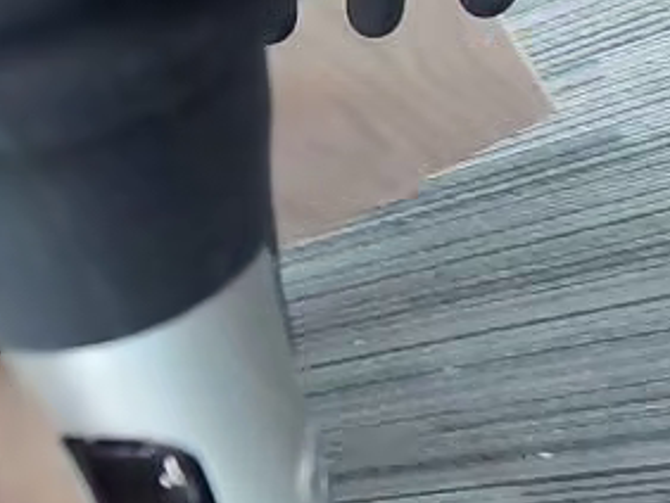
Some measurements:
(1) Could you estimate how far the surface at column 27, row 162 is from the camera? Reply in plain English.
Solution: Looks like 2.4 in.
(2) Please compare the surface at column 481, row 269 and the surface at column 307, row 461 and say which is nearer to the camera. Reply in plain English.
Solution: the surface at column 307, row 461
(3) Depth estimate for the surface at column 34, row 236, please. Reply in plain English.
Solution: About 2.7 in from the camera.
